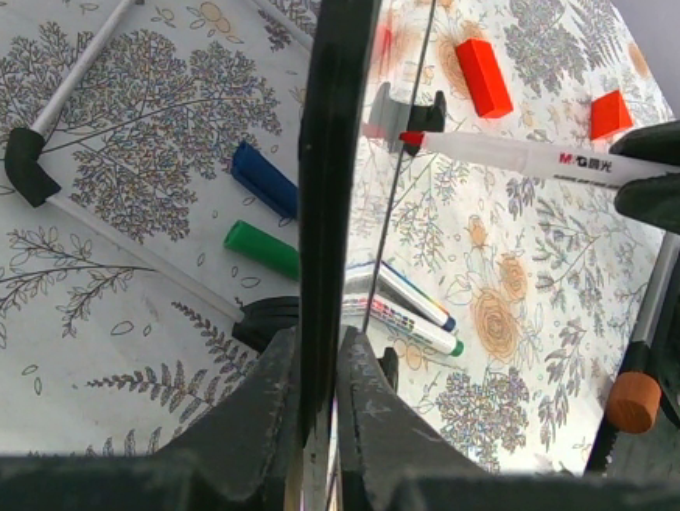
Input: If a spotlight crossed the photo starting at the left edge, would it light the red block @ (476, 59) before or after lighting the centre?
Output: after
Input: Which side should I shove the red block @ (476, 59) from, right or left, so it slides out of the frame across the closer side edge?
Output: left
